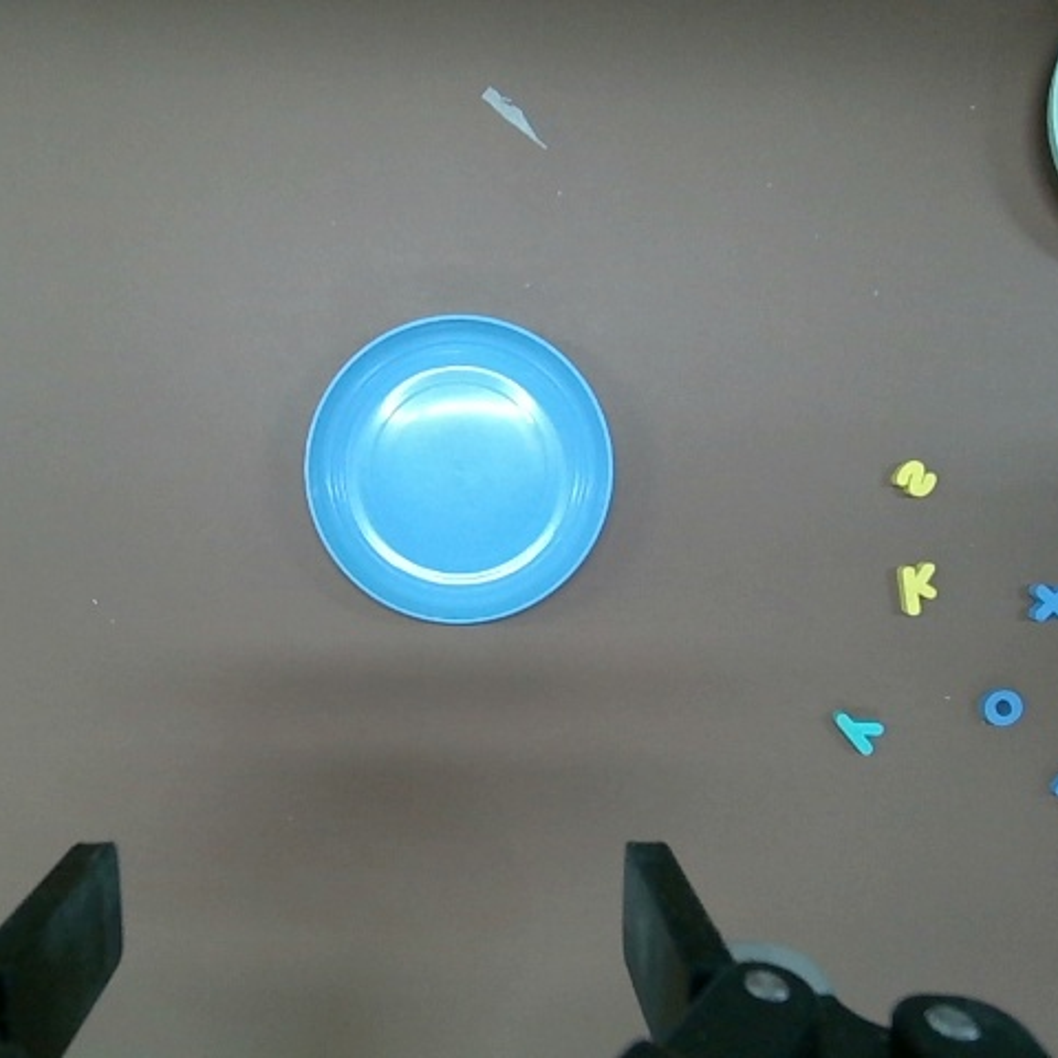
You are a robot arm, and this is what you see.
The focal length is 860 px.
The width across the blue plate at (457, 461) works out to 19.7 centimeters.
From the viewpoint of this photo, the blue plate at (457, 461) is 56.2 centimeters away.
